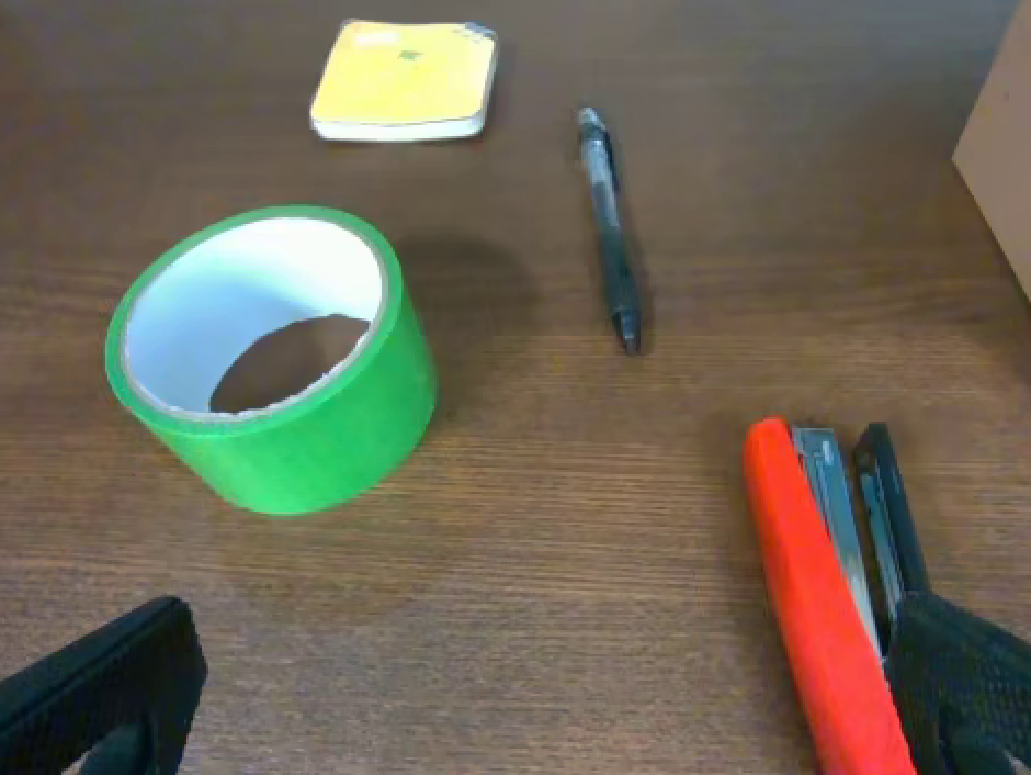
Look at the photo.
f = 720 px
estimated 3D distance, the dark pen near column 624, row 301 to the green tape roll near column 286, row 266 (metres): 0.119
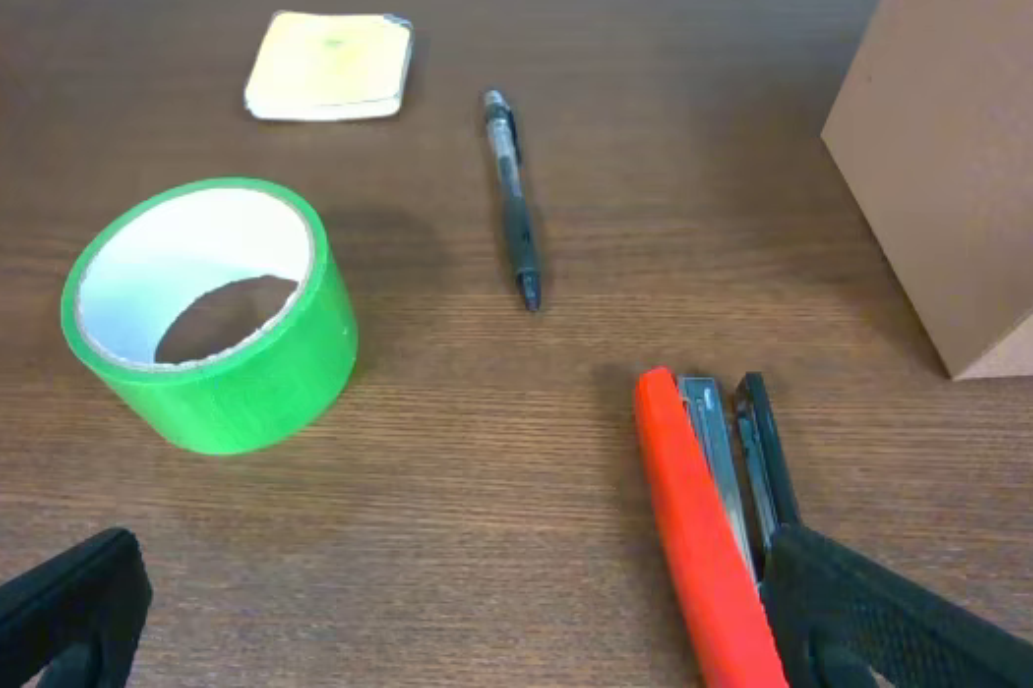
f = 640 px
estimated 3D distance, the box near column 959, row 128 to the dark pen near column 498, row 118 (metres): 0.184
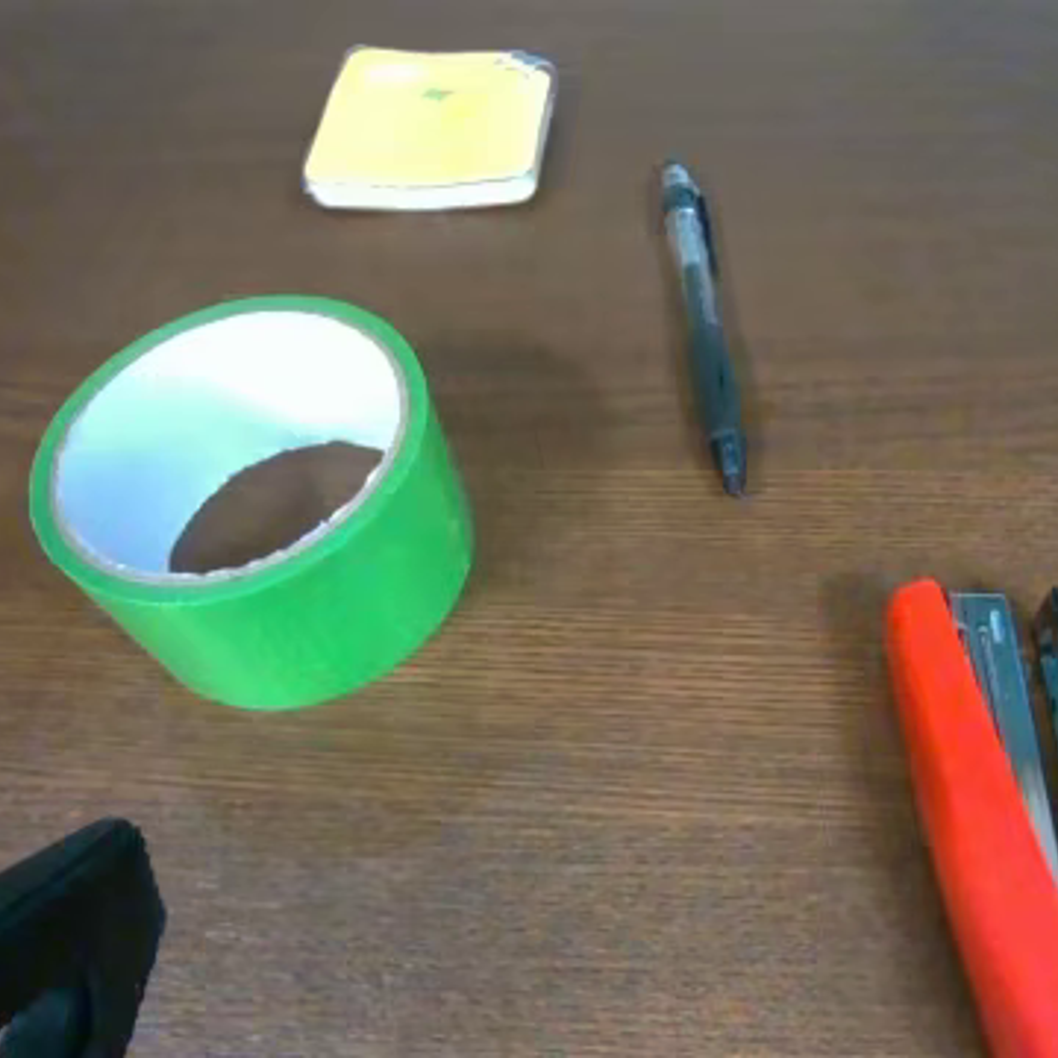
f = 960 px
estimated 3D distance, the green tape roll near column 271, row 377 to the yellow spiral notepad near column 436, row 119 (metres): 0.152
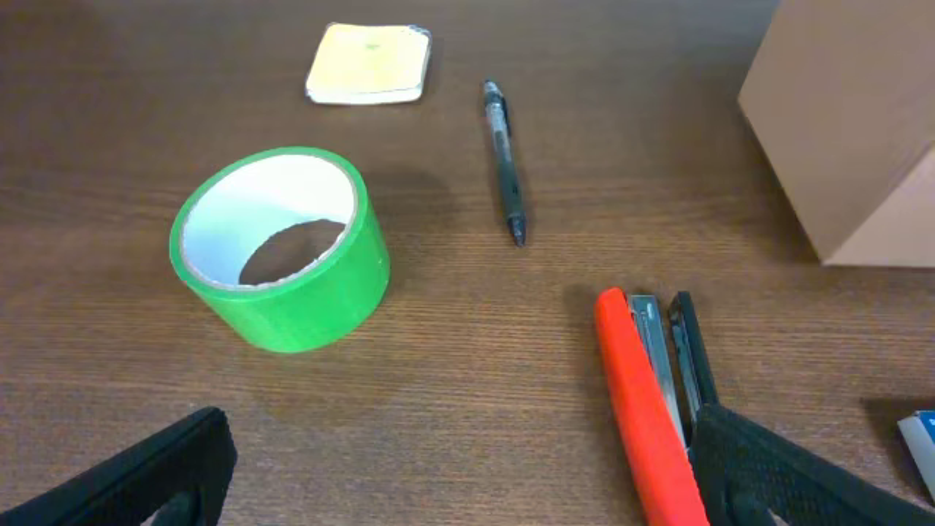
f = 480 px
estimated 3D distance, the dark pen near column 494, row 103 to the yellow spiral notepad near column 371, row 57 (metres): 0.106
